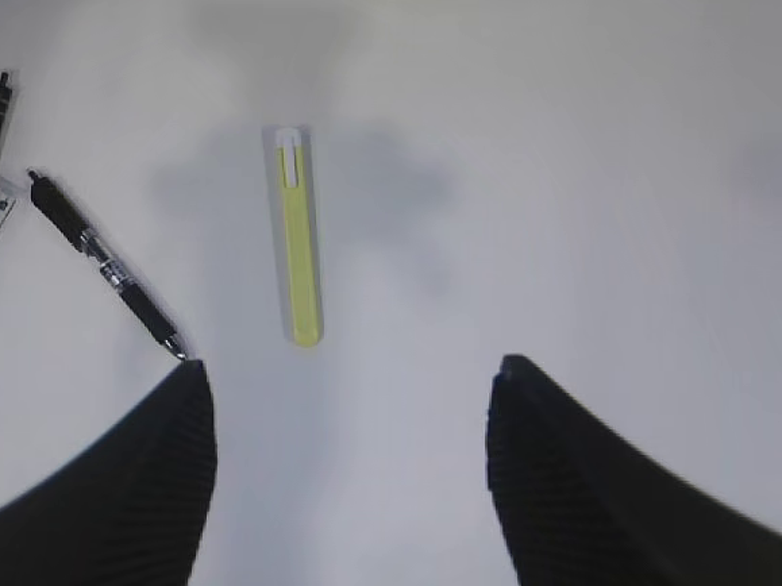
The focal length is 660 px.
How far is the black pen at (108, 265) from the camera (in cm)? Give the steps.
Real size ≈ 14.0 cm
Edges: (31, 179), (188, 354)
Size in the image = √((188 - 31)² + (354 - 179)²) = 235 px
Distance = focal length · real size / size in the image = 660 · 14.0 / 235 = 39.3 cm
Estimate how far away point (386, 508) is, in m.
0.368
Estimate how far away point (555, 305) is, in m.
0.379
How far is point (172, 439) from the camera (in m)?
0.094
